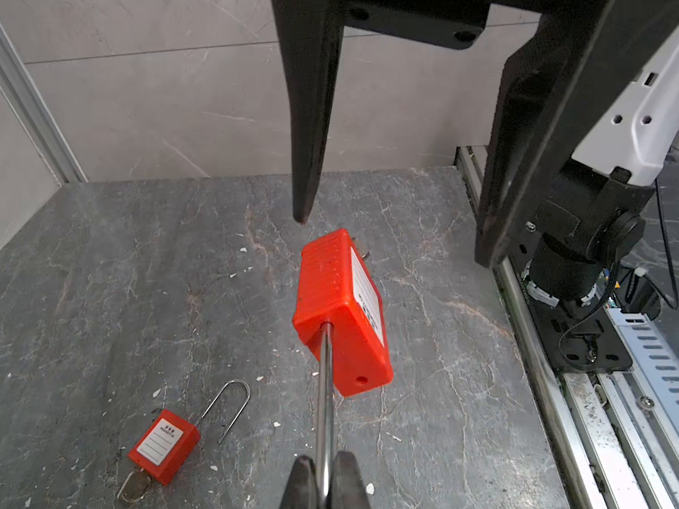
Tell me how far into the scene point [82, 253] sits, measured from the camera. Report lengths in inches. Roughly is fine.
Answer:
21 inches.
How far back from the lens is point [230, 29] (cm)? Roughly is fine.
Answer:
58 centimeters.
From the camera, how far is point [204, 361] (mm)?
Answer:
397 millimeters.
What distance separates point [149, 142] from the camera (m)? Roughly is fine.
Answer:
0.70 meters.
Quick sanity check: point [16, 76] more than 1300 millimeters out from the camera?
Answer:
No.
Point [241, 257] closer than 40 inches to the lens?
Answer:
Yes.
